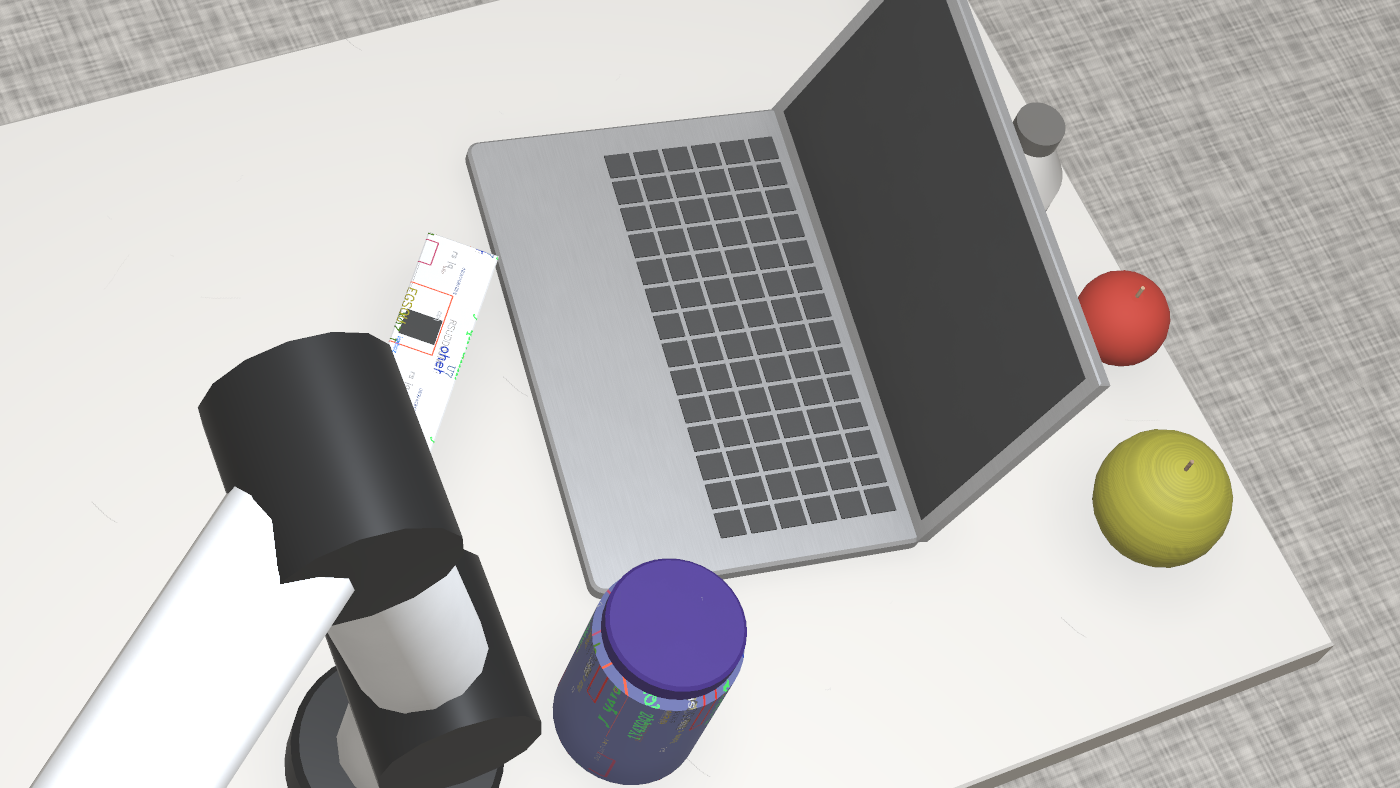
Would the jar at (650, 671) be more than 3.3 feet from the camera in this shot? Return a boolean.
true
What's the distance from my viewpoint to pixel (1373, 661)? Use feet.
10 feet
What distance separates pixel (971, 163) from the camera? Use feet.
6 feet
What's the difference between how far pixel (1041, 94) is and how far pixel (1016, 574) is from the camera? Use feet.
4 feet
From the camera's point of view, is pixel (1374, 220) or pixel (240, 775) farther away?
pixel (1374, 220)
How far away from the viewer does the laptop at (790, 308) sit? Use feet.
6 feet
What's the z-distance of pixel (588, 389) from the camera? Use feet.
6 feet
